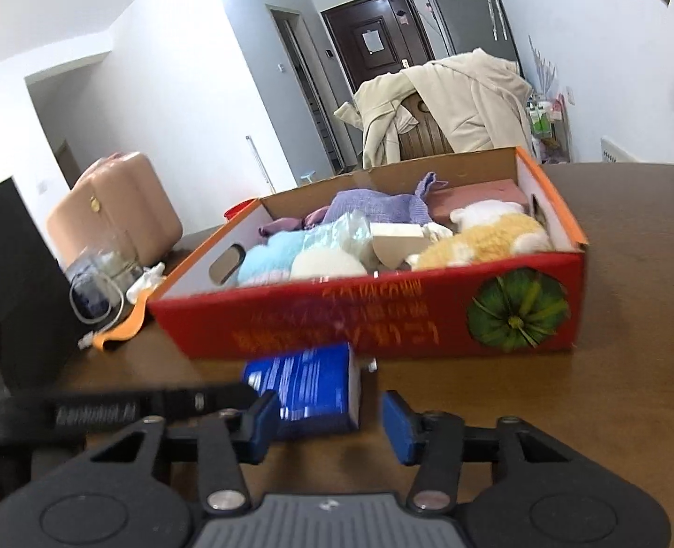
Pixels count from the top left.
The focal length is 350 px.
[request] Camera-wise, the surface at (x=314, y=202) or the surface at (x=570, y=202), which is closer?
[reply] Pretty sure it's the surface at (x=570, y=202).
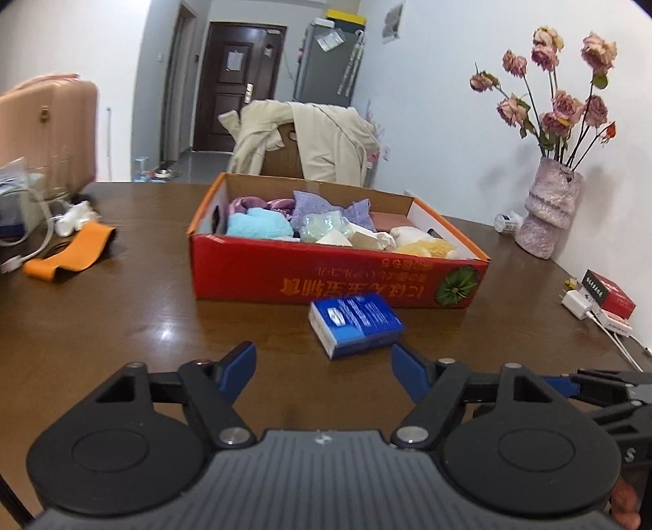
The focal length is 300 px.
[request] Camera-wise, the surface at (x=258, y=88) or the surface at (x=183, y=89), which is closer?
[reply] Pretty sure it's the surface at (x=183, y=89).
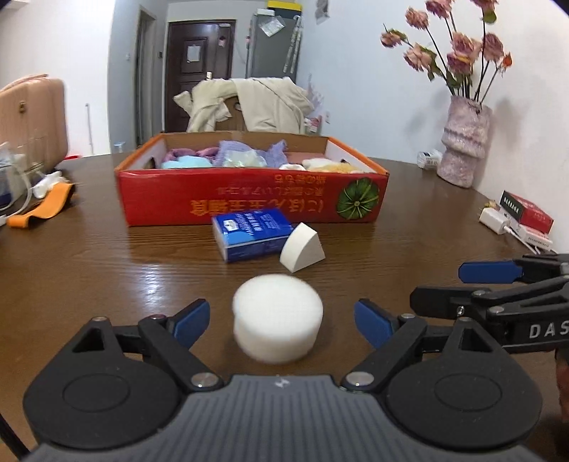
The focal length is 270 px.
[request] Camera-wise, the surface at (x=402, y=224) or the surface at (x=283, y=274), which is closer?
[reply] Pretty sure it's the surface at (x=283, y=274).
